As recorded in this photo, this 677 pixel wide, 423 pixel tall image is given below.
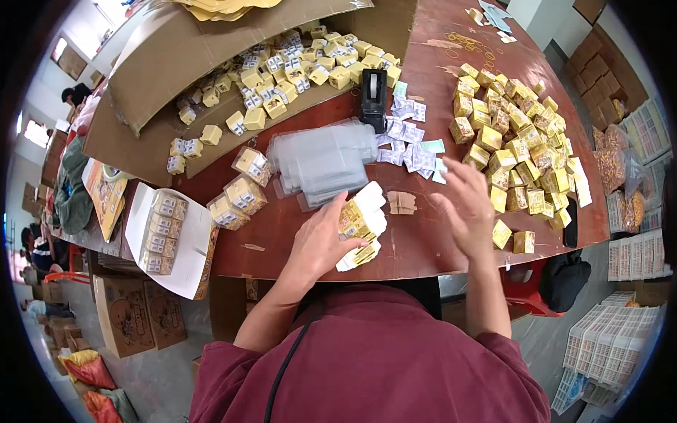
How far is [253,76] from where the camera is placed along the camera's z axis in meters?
0.44

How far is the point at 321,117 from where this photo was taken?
1.637ft

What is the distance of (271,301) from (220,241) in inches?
9.32

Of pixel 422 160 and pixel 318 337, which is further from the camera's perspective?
pixel 422 160

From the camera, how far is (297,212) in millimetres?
448

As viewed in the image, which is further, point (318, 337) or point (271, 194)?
point (271, 194)

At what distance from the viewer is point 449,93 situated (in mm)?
472

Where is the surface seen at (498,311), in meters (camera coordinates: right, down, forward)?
(0.268, 0.168, 0.268)

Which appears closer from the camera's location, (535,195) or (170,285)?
(535,195)

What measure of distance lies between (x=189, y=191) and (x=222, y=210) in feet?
0.73

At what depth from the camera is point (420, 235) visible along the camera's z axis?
0.43 metres

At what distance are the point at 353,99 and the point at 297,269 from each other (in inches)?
16.41

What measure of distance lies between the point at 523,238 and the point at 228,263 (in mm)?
665

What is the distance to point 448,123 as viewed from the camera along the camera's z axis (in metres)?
0.46

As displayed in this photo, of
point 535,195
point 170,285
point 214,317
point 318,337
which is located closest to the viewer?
point 318,337

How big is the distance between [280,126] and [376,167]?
25.5cm

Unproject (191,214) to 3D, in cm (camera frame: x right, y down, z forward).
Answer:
(-36.8, 0.7, 46.2)

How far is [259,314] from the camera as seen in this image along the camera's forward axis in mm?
307

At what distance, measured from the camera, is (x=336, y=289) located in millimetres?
450

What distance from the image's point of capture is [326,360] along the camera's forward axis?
0.20m

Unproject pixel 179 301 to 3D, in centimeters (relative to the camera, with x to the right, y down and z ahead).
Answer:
(-99.6, 55.8, 102.7)

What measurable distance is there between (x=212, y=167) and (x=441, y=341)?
59.5 cm

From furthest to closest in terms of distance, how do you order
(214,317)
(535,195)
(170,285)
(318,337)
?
(214,317)
(170,285)
(535,195)
(318,337)
